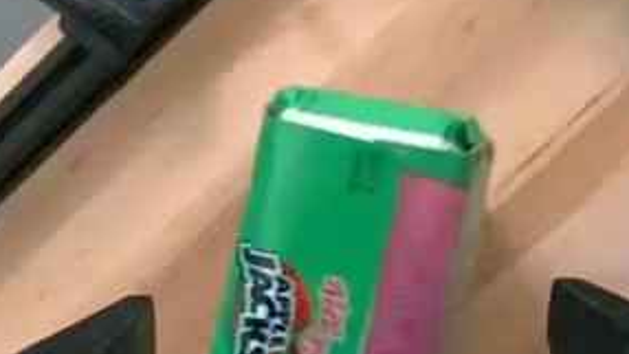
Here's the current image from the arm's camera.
[request] What's the camera depth reading for the box at (348, 330) in cm? Format: JSON
[reply] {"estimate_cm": 12.9}
[request] What is the true 3D distance from the spot at pixel (62, 300) to the box at (348, 330) in cm? Format: JSON
[reply] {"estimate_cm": 17.0}
[request] For the spot at pixel (528, 317) and the spot at pixel (394, 159), which is farther from the camera? Format: JSON
[reply] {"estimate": "spot at pixel (528, 317)"}
[request] What is the Euclidean distance between the spot at pixel (394, 159) and the spot at pixel (91, 80) in cm? Format: JSON
[reply] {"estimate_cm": 16.5}
[request] Depth reading at the spot at pixel (592, 36) in cm? Format: JSON
[reply] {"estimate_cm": 23.3}
[request] Report the depth value at the spot at pixel (62, 300). (in cm) Format: JSON
[reply] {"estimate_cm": 26.4}
[request] Guess how far the spot at pixel (619, 209) is from the lens. (in cm) Format: JSON
[reply] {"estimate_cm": 22.4}
